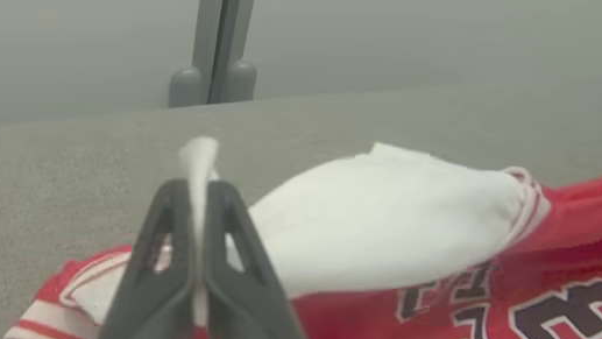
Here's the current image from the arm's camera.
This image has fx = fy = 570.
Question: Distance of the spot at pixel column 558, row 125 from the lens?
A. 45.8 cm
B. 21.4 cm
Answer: A.

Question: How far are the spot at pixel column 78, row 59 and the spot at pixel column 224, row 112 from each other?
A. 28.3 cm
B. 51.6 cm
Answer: A.

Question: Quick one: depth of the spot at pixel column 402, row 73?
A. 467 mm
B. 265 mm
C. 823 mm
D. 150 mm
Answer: C.

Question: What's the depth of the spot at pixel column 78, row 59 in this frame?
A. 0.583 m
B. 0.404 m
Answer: A.

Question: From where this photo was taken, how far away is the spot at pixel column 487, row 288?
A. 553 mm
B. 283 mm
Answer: B.

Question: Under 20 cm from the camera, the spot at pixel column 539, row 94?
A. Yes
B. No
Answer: B.

